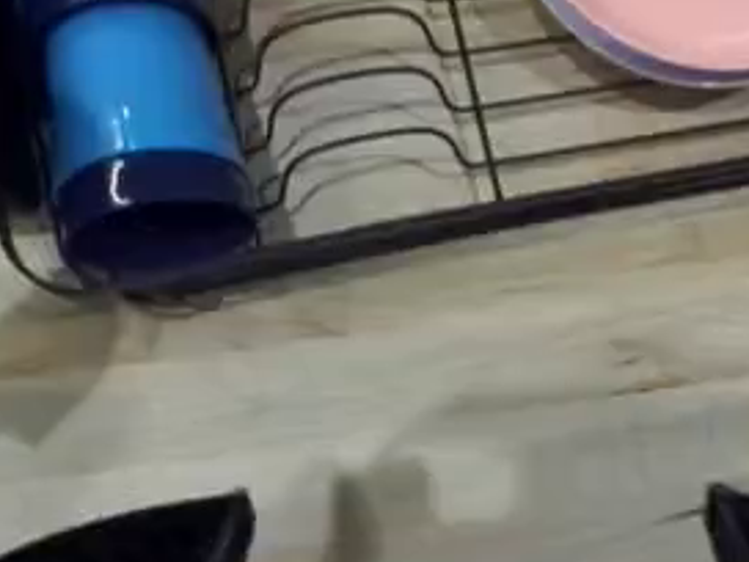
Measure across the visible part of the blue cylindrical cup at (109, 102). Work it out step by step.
True size ≈ 6.5 cm
Opposite edges: (49, 116), (219, 79)
Size in pixels = sqrt((219 - 49)^2 + (116 - 79)^2) = 174 px
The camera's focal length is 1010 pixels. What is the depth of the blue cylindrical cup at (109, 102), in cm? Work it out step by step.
Distance = focal length * true size / size in pixels = 1010 * 6.5 / 174 = 37.7 cm
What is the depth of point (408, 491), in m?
0.452
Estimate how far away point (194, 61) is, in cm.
39.0
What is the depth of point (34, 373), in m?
0.446
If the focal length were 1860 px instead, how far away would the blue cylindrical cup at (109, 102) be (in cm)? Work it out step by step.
Distance = focal length * true size / size in pixels = 1860 * 6.5 / 174 = 69.5 cm
